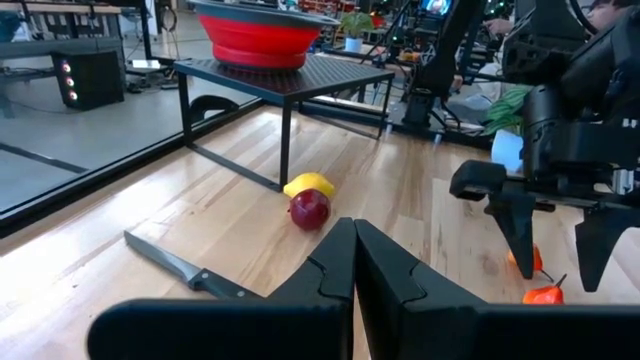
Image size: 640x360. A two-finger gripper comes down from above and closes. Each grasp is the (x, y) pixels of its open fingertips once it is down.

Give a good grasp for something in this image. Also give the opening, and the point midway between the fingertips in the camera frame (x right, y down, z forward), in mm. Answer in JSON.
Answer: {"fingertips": [[283, 216], [333, 221]], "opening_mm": 60, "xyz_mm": [-16, 43, 386]}

